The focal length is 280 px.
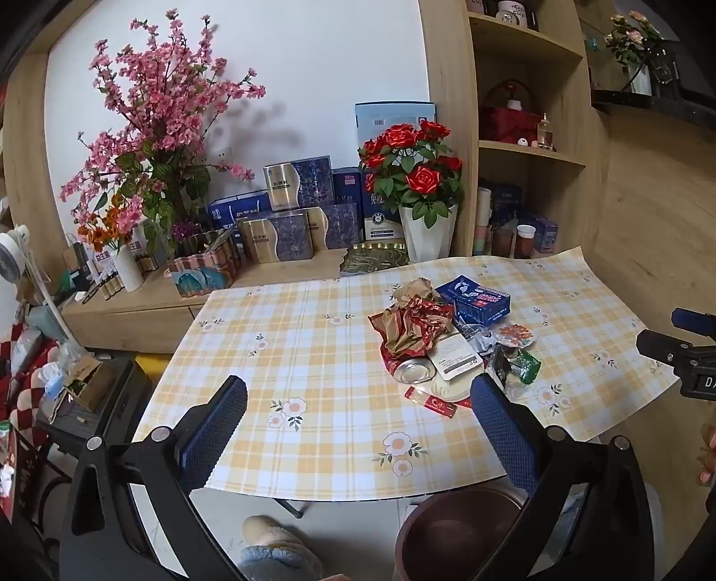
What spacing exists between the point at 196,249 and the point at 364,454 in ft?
2.992

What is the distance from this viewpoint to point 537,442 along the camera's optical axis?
6.3cm

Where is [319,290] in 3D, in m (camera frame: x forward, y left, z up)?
(0.696, 0.092, 0.017)

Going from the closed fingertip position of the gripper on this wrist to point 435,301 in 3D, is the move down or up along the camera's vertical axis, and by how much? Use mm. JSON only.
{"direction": "up", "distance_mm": 27}

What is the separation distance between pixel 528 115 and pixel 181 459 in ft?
3.551

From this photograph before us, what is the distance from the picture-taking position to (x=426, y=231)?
724mm

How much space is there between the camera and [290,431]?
374 mm

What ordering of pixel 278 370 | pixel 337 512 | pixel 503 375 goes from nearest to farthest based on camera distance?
pixel 503 375 → pixel 278 370 → pixel 337 512

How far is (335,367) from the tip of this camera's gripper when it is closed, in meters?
0.363

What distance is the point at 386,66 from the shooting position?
0.723 meters

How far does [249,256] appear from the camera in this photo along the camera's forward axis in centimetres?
95.6

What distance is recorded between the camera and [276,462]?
330 mm

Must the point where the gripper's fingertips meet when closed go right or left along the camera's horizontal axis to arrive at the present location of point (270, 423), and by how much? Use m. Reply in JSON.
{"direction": "left", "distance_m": 0.135}

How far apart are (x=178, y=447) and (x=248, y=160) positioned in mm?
1091

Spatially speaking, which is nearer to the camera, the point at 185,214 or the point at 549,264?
the point at 549,264

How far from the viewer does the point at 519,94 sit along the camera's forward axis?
2.215 feet

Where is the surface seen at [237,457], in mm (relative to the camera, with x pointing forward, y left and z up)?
(333, 177, -240)

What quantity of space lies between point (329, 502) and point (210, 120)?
1.204 metres

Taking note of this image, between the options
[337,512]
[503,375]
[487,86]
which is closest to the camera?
[503,375]

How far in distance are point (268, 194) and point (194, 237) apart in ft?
1.113

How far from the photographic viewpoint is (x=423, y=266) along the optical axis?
75.8 centimetres

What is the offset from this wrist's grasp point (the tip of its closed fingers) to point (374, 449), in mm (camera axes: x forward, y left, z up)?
(212, -26, -178)

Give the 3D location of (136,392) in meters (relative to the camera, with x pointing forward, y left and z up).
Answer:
(0.765, 0.851, -0.371)

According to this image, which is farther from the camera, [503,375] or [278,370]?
[278,370]

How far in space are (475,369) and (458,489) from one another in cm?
18.3

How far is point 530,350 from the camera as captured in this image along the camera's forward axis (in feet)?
1.494
